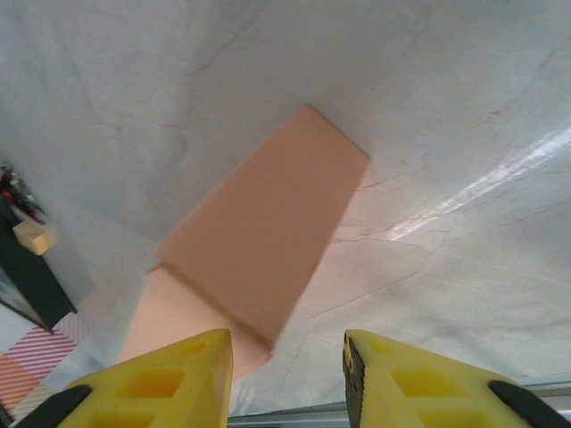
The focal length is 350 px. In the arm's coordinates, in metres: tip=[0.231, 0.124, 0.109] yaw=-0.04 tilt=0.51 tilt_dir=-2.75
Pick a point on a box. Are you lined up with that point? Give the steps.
Box: pixel (260, 240)
Going straight down, the gripper lands at: (381, 173)
Offset right in the picture ≈ -0.020 m
Offset up in the picture ≈ 0.010 m (as if seen from straight overhead; perspective puts the point's pixel below the landing spot)
Picture right, in the arm's axes = (cos(yaw), sin(yaw)) = (cos(-0.04), sin(-0.04)) = (0.999, -0.040)
Picture up, in the arm's axes = (-sin(yaw), cos(yaw)) = (0.040, 0.999)
Move = offset right * picture right + offset up * picture up = -0.020 * (0.999, -0.040) + 0.010 * (0.040, 0.999) = (-0.020, 0.011) m
Goal = tip + move = (0.231, 0.124) + (-0.020, 0.011) = (0.211, 0.135) m
Length of the move = sqrt((-0.020)^2 + 0.011^2) = 0.023 m
Lined up (within 0.02 m)? 0.023 >= 0.02, so no
